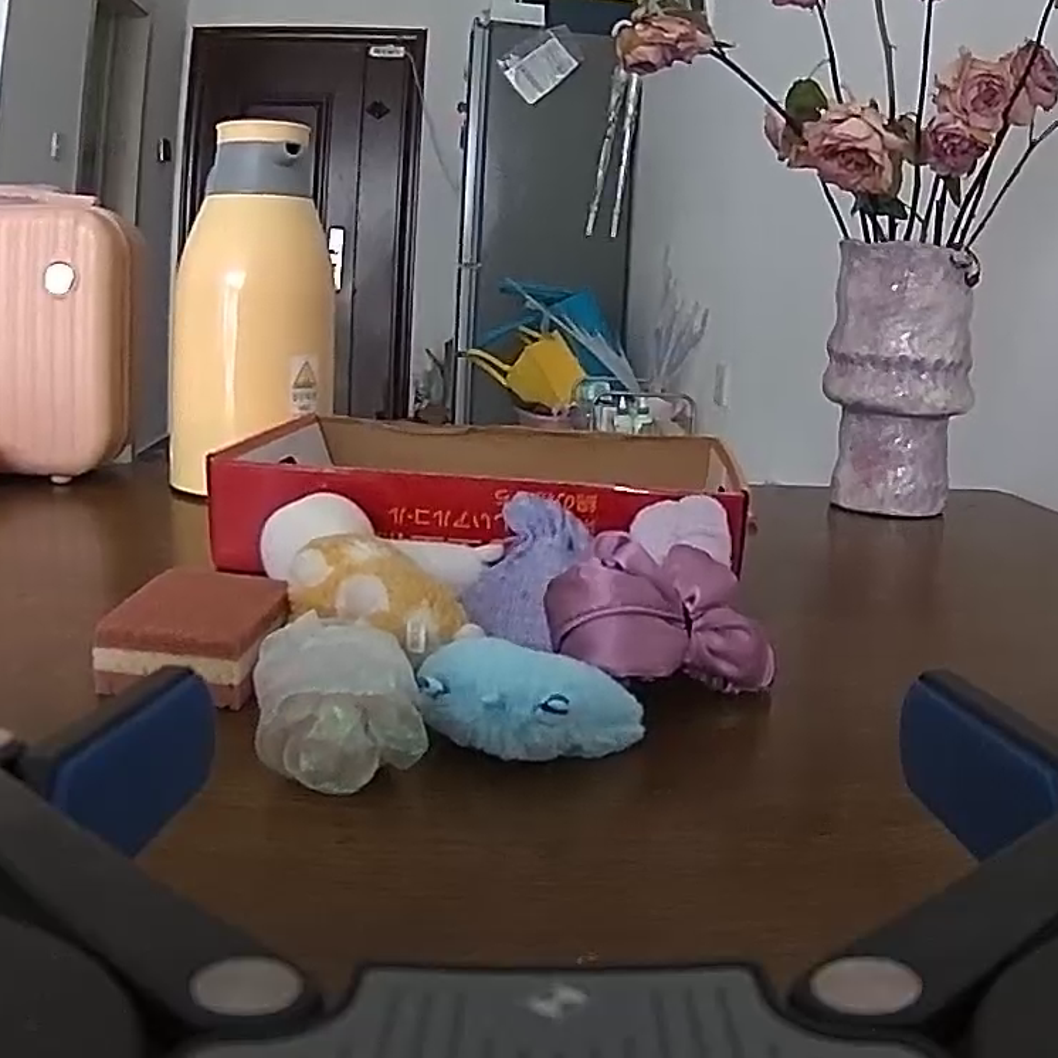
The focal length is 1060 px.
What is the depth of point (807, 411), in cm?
176.7
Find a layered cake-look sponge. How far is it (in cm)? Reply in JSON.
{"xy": [207, 623], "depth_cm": 44.3}
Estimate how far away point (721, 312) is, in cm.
232.6
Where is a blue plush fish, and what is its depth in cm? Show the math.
Location: (507, 701)
Endpoints: (516, 759), (544, 652)
Span in the image = √((544 − 516)² + (759 − 652)²) = 111 px
Physical span ≈ 4.3 cm
Distance from the camera = focal length × physical span / span in the image = 1060 × 4.3 / 111 = 41.1 cm
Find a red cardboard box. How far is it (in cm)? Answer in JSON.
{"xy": [420, 482], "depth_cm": 61.2}
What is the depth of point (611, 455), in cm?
83.6
